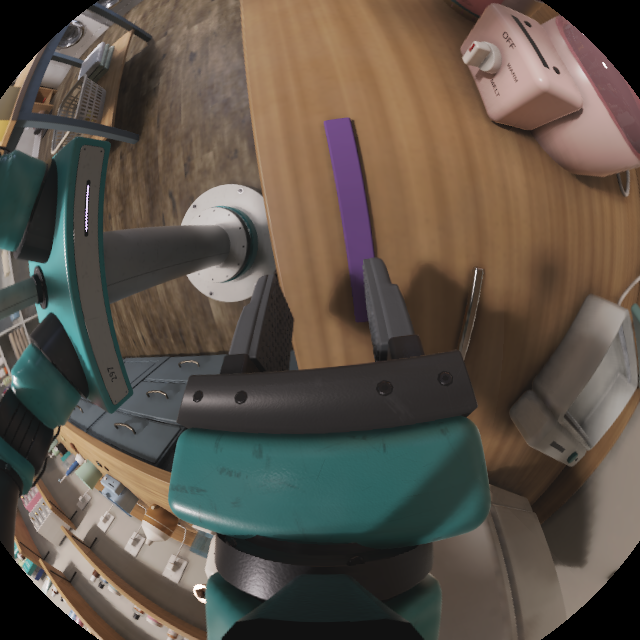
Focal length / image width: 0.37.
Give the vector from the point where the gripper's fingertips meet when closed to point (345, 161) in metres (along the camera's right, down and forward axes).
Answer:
(0.014, -0.089, -0.001)

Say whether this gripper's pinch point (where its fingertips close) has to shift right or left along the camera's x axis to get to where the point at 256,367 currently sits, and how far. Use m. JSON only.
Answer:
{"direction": "left", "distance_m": 0.028}

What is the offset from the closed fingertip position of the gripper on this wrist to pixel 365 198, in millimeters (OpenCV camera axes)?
(27, -64, 7)

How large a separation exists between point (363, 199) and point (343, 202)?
13 mm

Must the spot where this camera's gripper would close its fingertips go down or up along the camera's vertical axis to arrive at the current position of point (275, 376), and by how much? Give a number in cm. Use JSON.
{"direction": "down", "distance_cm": 3.3}

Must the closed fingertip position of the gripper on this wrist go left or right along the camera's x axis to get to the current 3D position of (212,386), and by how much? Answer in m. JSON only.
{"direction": "left", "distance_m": 0.039}

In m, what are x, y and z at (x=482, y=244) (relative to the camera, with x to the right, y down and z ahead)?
(0.121, -0.056, 0.139)

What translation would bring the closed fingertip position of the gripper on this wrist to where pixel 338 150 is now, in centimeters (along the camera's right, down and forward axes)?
(1.0, -9.7, -0.3)

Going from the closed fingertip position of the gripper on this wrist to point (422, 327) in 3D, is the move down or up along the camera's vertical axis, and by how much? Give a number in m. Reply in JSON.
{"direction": "down", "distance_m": 0.021}

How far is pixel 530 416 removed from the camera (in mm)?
150

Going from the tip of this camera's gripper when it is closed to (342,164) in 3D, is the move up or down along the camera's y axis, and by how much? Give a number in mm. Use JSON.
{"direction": "up", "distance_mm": 87}

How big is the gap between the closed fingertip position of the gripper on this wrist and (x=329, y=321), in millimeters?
48

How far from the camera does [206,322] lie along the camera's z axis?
1142 millimetres

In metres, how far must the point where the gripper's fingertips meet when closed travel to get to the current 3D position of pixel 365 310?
0.046

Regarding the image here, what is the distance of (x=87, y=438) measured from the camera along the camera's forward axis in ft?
1.506

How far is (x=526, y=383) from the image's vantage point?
174 mm

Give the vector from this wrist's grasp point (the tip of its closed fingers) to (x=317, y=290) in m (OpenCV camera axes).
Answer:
(-0.004, -0.006, 0.038)

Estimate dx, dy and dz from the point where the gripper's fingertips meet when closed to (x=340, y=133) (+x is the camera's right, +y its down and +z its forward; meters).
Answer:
(0.011, -0.110, -0.008)

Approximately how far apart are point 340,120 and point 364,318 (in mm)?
144

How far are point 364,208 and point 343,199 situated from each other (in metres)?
0.015
